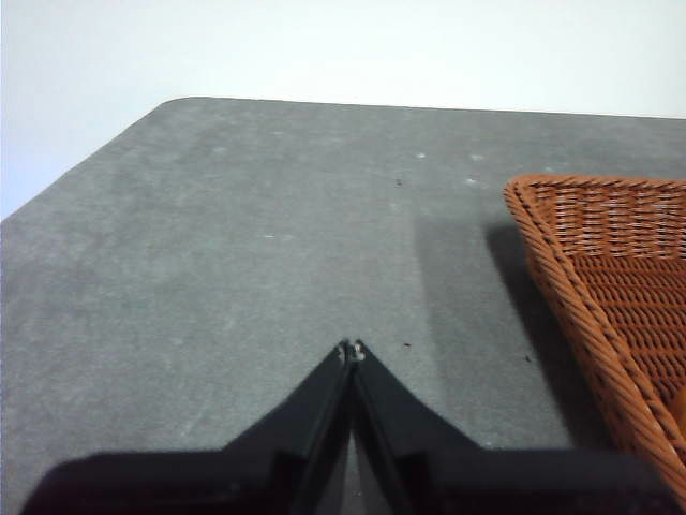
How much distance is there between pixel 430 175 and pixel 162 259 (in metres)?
0.28

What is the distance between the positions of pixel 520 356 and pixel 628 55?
57.2 centimetres

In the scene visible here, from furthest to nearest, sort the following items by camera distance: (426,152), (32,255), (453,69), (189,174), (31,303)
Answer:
(453,69)
(426,152)
(189,174)
(32,255)
(31,303)

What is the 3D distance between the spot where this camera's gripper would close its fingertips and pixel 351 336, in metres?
0.18

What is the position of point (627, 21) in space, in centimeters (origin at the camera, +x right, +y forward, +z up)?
(36.6, 64.6, 31.3)

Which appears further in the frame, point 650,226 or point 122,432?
point 650,226

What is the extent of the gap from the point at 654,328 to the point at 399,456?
0.30 m

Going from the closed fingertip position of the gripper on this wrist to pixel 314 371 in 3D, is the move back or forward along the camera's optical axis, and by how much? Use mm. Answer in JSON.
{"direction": "back", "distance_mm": 23}

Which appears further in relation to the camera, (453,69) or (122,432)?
(453,69)

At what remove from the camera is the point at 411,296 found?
344mm

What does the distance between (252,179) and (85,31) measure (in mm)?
395

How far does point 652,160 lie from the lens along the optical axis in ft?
1.87

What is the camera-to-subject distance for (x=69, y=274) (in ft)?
1.15

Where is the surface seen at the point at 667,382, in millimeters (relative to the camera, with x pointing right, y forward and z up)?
(179, 278, -71)

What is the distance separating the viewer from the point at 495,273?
371mm

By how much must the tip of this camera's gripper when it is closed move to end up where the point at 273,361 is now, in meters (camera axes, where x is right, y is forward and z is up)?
(-0.046, 0.155, -0.034)

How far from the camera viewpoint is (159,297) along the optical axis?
33.2 centimetres

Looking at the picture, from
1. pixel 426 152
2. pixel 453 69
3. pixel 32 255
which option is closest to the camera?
pixel 32 255

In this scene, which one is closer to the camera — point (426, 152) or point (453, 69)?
point (426, 152)

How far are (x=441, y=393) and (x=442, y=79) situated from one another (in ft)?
1.78

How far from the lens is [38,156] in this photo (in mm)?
763

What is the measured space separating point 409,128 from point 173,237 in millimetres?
370

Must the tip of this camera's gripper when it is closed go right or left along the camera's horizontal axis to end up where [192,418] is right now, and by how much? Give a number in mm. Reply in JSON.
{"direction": "left", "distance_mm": 82}

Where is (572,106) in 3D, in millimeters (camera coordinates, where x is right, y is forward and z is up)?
(321, 709, 219)

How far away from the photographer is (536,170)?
1.762ft

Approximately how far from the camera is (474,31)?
26.03 inches

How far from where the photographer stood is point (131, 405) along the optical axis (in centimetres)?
25.8
